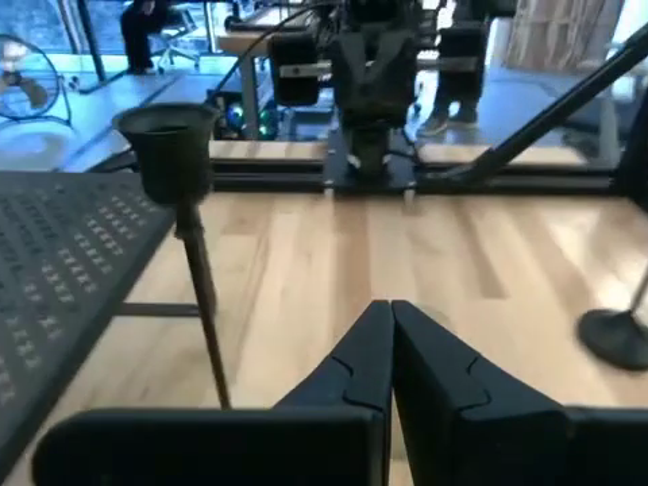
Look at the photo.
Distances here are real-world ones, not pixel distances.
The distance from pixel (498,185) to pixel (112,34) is fourteen feet.
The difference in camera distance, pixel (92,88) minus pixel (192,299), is eleven feet.
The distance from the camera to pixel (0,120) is eleven feet.
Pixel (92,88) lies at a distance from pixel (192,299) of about thirteen feet.
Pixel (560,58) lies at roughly thirteen feet from the camera.
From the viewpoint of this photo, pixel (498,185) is two feet away.
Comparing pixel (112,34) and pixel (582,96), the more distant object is pixel (112,34).
